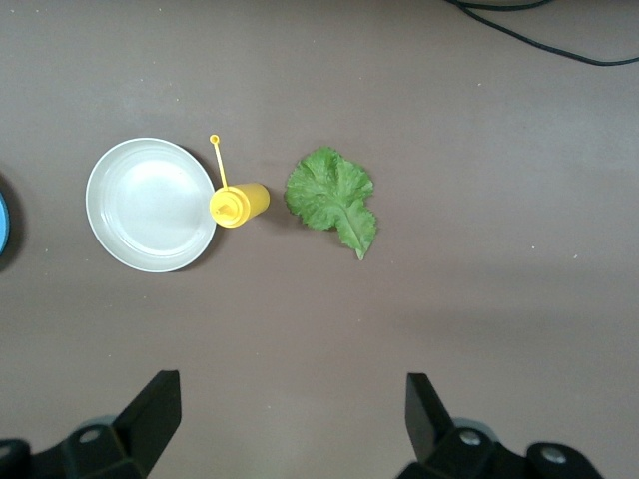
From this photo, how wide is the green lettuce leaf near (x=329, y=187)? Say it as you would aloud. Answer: fourteen centimetres
